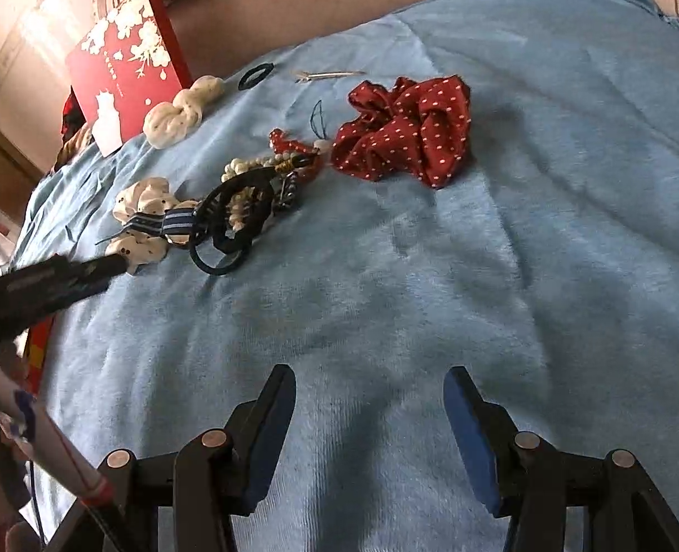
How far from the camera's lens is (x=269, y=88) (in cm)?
33.1

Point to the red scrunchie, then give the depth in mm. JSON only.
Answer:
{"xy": [408, 129], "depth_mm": 177}

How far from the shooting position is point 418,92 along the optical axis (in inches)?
6.79

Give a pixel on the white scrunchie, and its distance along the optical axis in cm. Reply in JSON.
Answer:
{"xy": [145, 197], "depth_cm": 25.8}

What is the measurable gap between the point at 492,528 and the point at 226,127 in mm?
370

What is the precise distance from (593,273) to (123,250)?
314mm

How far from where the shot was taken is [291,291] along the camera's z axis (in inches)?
7.35

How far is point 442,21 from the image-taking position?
0.936 ft

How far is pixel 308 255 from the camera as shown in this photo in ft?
0.64

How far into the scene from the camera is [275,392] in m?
0.10

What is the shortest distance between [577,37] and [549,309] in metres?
0.27

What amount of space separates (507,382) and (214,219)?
20.8 centimetres

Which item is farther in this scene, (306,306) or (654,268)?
(306,306)

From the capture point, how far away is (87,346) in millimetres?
251

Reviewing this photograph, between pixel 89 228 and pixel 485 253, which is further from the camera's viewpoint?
pixel 89 228

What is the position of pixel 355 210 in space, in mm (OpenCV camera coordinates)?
(9, -39, 200)

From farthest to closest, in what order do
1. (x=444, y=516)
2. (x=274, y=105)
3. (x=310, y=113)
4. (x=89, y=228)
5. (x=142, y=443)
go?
(x=89, y=228) > (x=274, y=105) > (x=310, y=113) > (x=142, y=443) > (x=444, y=516)

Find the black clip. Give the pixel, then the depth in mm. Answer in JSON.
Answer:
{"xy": [233, 217], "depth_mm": 229}

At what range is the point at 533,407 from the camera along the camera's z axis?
10.7cm

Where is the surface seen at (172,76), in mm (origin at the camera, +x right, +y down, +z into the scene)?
(-256, -297, 403)
